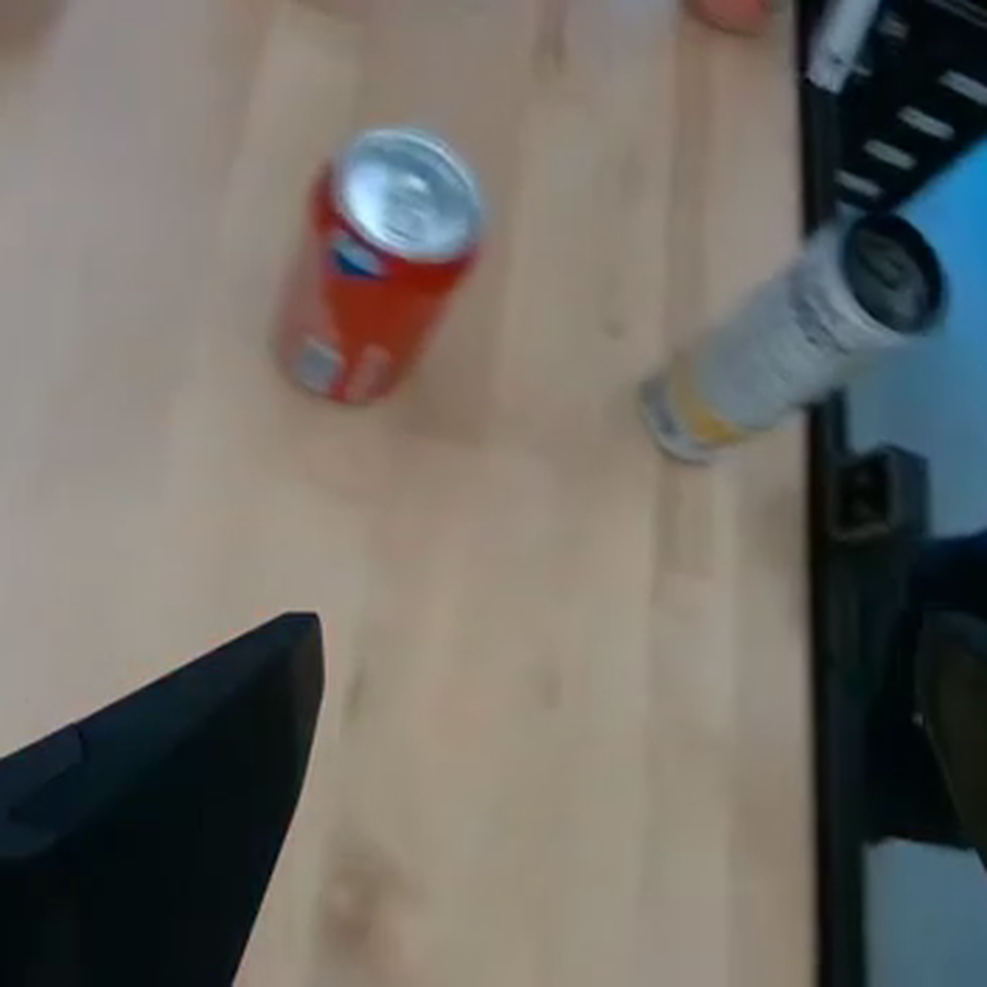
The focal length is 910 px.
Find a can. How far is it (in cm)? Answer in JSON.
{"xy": [391, 245], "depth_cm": 31.4}
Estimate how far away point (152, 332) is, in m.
0.397
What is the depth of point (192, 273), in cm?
41.2
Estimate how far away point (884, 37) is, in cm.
71.2
